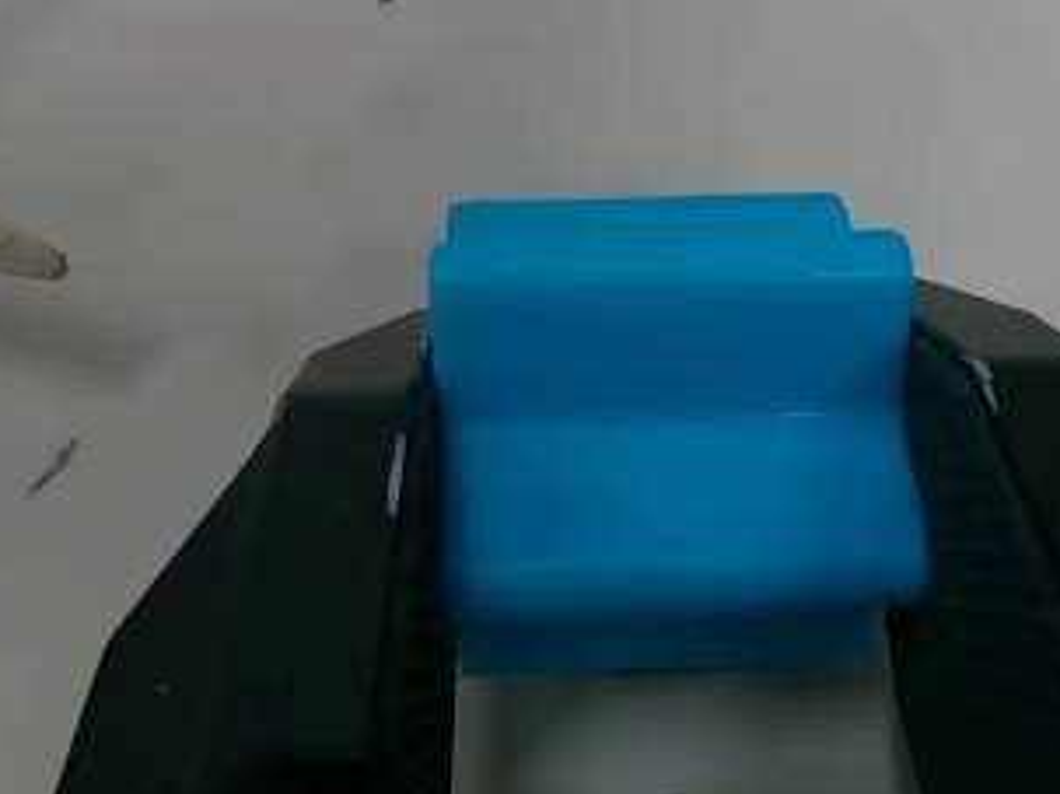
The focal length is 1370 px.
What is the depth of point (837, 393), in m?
0.084
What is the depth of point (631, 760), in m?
0.087
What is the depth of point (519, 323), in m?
0.081
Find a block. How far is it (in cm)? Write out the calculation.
Position in the image: (676, 424)
Opposite edges: (672, 197), (688, 666)
Size in pixels = sqrt((688 - 672)^2 + (666 - 197)^2) = 469 px
Real size: about 2.9 cm
Distance from the camera = focal length * real size / size in pixels = 1370 * 2.9 / 469 = 8.5 cm
